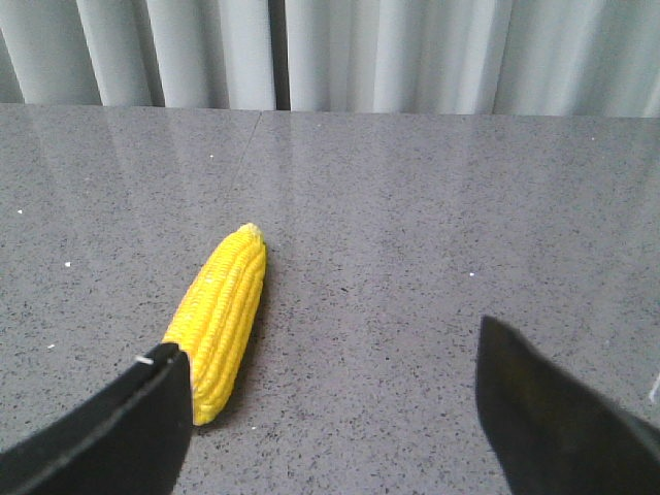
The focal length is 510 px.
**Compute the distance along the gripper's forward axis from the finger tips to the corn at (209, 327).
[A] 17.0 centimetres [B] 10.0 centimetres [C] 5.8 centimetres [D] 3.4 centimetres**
A

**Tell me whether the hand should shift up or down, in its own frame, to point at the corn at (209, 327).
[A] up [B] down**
B

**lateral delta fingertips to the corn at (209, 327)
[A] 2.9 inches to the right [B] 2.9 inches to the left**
B

